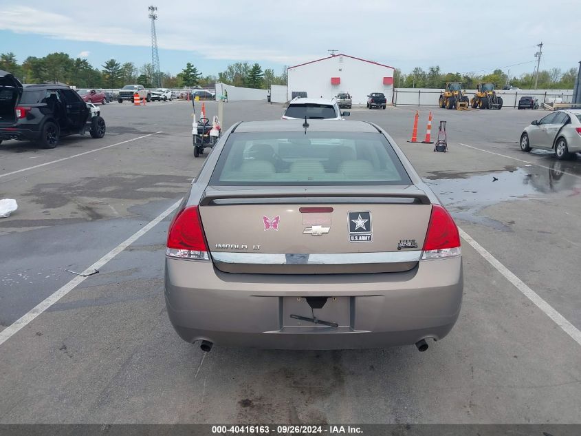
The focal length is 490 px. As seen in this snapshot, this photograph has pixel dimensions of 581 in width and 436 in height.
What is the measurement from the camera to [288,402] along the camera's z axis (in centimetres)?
314

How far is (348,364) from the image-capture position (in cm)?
361

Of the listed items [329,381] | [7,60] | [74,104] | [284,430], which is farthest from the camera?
[7,60]

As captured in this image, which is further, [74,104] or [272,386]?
[74,104]

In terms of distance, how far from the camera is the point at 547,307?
180 inches

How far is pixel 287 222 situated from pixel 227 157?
109cm

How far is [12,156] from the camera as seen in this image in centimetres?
1378

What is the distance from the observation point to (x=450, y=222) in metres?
3.14

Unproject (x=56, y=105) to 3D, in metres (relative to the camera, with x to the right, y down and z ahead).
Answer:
(-7.11, -3.42, 14.98)

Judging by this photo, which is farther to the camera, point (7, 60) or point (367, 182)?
point (7, 60)

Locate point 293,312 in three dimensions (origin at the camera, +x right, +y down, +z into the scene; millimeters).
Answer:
(16, 559, 2930)

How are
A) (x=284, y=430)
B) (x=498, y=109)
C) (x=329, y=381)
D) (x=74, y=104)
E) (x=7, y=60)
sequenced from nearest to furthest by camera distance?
(x=284, y=430), (x=329, y=381), (x=74, y=104), (x=498, y=109), (x=7, y=60)

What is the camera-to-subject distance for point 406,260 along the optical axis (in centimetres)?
296

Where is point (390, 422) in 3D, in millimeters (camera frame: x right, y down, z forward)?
(600, 1220, 2951)

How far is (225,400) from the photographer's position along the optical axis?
3.16 m

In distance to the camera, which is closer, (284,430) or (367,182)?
(284,430)

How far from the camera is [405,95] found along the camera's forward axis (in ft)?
241

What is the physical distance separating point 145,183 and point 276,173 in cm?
753

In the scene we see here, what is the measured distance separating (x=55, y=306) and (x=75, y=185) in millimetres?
6225

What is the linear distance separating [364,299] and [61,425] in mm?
1928

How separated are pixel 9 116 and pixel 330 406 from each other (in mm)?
15016

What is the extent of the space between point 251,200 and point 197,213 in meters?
0.35

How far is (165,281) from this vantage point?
315 cm
